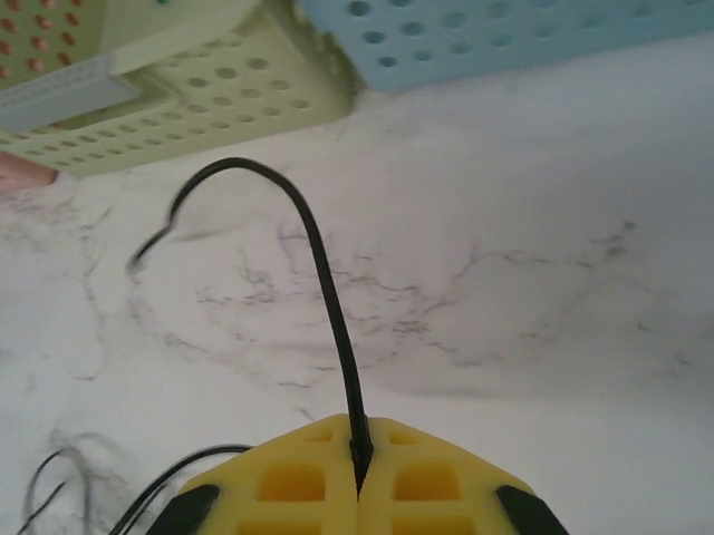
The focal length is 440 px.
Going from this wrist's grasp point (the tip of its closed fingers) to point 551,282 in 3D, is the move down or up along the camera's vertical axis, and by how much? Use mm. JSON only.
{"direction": "up", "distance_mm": 31}

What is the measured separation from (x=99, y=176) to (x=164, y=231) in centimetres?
7.5

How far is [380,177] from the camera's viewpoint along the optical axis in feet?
0.646

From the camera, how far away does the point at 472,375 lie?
6.48 inches

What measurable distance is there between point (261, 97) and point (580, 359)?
161 millimetres

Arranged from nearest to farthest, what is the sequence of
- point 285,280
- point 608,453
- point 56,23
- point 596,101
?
point 608,453
point 596,101
point 285,280
point 56,23

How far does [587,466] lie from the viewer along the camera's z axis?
14.4 centimetres

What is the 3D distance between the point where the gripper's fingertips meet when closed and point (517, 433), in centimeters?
8.6

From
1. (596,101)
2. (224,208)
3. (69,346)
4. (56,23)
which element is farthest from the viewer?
(56,23)

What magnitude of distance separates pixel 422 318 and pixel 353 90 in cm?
11.2

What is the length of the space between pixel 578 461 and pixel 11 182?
1.167ft

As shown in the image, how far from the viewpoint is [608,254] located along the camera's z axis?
0.155 metres

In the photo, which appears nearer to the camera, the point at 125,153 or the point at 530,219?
the point at 530,219

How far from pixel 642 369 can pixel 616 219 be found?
53 mm

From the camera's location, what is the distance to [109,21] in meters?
0.301

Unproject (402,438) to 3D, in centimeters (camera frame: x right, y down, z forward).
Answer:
(0.8, 3.0, 7.9)

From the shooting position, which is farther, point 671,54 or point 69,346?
point 69,346

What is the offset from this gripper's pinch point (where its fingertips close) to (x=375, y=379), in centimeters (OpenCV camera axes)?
(0.7, 0.9, 8.6)

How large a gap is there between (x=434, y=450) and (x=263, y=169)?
180 millimetres

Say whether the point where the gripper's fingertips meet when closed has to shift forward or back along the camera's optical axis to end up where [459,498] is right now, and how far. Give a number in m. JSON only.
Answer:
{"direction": "back", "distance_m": 0.030}

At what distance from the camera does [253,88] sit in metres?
0.178

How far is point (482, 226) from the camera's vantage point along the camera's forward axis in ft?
0.572

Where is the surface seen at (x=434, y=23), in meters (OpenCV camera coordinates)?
(0.026, -0.084, 0.148)

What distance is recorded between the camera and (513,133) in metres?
0.177

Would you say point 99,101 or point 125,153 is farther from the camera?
point 125,153

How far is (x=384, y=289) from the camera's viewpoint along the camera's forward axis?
185 mm

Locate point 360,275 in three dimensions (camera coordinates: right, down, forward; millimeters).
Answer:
(2, 2, 191)
